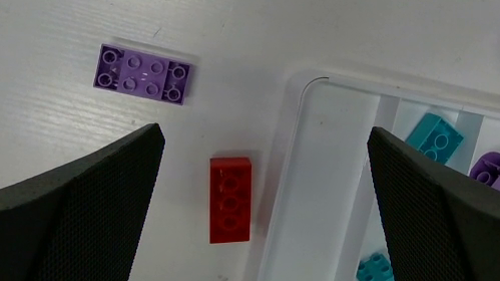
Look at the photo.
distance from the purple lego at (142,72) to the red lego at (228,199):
4.6 in.
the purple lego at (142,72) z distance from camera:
11.0 in.
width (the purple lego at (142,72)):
1.2 in.
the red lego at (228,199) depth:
12.0 in.
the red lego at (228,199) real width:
1.3 in.
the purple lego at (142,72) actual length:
2.5 in.
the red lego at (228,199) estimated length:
2.6 in.
